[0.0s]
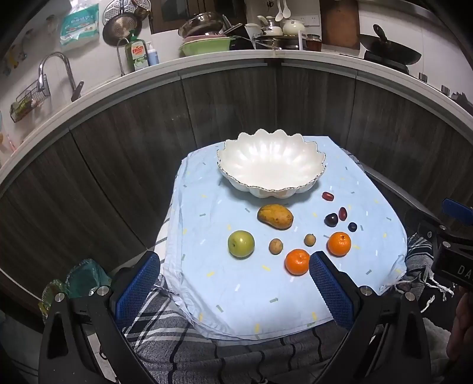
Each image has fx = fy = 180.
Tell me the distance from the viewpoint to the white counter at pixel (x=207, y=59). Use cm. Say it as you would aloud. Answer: forty-six centimetres
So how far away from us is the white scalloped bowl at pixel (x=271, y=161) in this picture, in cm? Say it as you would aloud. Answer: fifty-three centimetres
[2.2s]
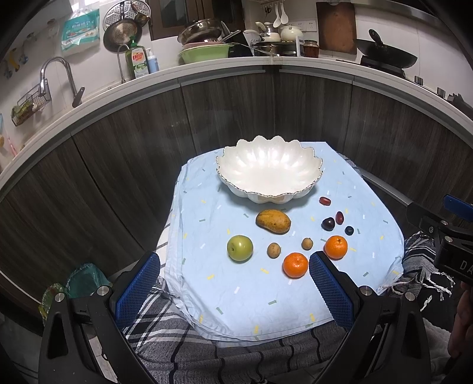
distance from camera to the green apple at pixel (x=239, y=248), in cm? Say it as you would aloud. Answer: thirty-one centimetres
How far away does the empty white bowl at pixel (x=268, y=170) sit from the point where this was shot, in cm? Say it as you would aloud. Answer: fifty-three centimetres
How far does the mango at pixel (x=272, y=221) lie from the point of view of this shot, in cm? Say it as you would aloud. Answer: thirty-six centimetres
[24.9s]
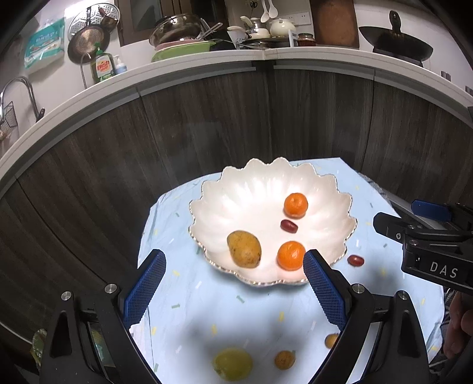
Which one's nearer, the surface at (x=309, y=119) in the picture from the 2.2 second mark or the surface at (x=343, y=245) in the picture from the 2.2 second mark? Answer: the surface at (x=343, y=245) in the picture from the 2.2 second mark
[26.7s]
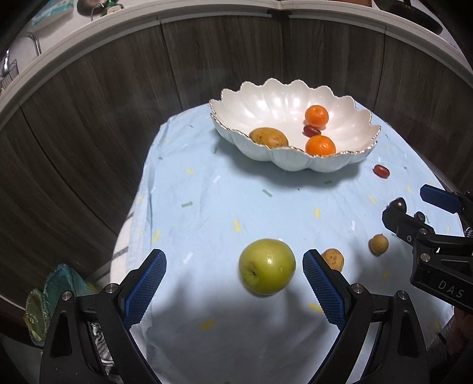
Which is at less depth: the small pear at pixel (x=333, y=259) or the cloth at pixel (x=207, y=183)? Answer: the small pear
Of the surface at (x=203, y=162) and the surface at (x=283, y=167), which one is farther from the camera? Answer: the surface at (x=203, y=162)
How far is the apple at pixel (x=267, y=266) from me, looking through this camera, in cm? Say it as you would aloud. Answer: thirteen centimetres
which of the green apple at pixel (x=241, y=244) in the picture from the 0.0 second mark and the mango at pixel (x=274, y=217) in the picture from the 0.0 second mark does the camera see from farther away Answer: the mango
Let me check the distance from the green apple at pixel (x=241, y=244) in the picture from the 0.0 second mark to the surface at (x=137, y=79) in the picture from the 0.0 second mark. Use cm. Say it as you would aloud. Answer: fifty-two centimetres
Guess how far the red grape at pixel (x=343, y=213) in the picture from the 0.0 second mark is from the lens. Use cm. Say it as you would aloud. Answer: thirty-five centimetres
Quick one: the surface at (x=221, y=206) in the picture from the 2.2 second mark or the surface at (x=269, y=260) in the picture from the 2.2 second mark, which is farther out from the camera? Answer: the surface at (x=221, y=206) in the picture from the 2.2 second mark
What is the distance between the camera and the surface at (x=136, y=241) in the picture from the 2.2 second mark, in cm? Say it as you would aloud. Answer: seventy-one centimetres
